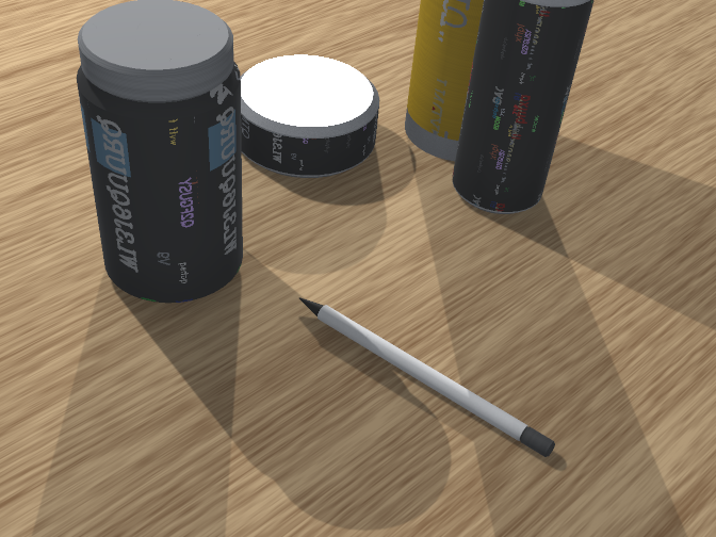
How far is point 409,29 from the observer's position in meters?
0.668

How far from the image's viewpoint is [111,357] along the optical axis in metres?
0.419

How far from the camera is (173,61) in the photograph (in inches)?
14.37

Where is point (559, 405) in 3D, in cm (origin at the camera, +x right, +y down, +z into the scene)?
(9.2, 6.3, 41.7)

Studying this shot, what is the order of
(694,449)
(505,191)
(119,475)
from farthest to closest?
(505,191), (694,449), (119,475)

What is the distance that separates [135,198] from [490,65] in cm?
18.8

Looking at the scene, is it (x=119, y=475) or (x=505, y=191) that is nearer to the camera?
(x=119, y=475)

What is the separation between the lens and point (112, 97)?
1.218 ft

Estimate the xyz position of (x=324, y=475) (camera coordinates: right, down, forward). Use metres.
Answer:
(-0.014, 0.086, 0.381)

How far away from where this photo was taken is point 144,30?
0.381 m

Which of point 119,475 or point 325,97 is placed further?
point 325,97

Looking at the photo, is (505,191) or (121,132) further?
(505,191)

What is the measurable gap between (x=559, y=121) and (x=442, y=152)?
0.283 ft

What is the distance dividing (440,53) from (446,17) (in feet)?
0.073

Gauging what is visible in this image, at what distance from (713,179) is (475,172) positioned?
0.165m

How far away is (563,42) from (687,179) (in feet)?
0.537

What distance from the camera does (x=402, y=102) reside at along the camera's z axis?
1.950ft

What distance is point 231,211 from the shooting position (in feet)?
1.397

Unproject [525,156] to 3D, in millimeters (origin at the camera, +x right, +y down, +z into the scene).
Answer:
(89, -60, 485)

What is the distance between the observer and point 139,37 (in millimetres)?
376

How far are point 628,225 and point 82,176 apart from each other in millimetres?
307

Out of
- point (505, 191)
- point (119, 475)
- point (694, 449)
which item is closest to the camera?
point (119, 475)

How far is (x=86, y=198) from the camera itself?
500 mm
